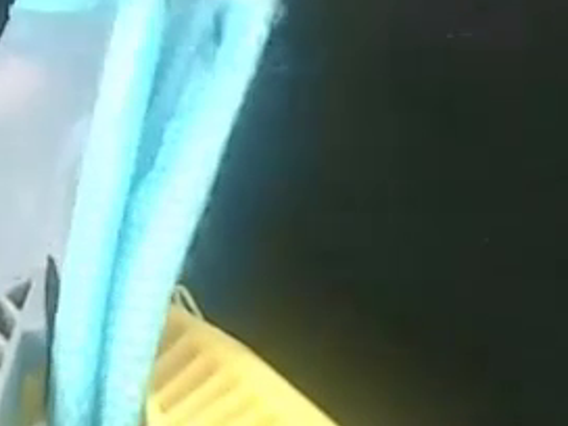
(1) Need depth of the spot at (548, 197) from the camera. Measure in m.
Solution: 0.302
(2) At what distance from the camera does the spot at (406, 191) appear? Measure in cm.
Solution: 29.8
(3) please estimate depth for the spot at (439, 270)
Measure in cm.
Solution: 28.9
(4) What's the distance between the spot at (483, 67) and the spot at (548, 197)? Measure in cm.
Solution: 4.8
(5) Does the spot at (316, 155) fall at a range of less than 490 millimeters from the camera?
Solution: Yes
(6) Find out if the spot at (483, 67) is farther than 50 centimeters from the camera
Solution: No
